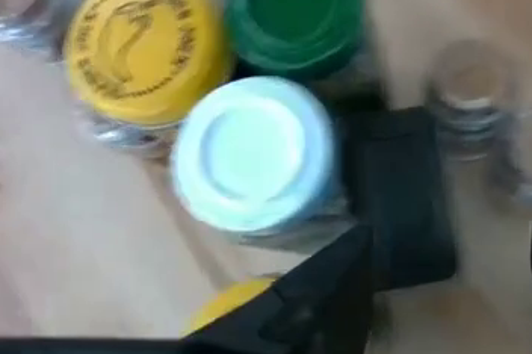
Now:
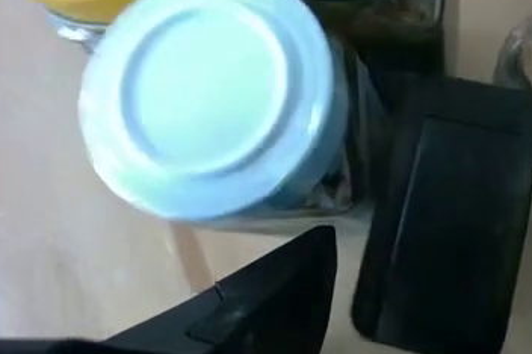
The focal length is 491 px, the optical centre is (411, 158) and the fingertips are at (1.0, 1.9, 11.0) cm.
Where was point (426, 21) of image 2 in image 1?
[370, 78]
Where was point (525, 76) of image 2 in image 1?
[438, 96]
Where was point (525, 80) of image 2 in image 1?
[441, 99]
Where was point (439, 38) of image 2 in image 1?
[379, 86]
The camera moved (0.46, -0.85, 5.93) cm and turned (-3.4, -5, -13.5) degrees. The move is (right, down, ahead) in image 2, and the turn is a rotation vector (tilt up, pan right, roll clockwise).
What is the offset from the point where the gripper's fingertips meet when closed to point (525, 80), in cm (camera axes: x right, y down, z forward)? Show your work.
Same point in image 1: (441, 99)
Lens distortion: small
With the camera's turn undone = (441, 99) rotated by (3.4, 5, 13.5) degrees = (501, 83)
Disparity in x = 501 − 525 = -24 px
Pixels from centre = 501 − 411 = 90 px
Depth = (focal length × move right − pixels from centre × move ahead) ÷ disparity = (491 × 0.46 − 90 × 5.93) ÷ (-24) = (225.86 − 533.7) ÷ (-24) = -307.84 ÷ (-24) = 12.8 cm
Right of the camera = (x − centre x) × depth ÷ focal length = (525 − 411) × 12.8 ÷ 491 = 3.0 cm
Down from the camera = (y − centre y) × depth ÷ focal length = (80 − 158) × 12.8 ÷ 491 = -2.0 cm
Offset = (right, down, depth) − fingertips = (3.0, -2.0, 12.8) − (1.0, 1.9, 11.0) = (2.0, -3.9, 1.8) cm
Between the fingers? no
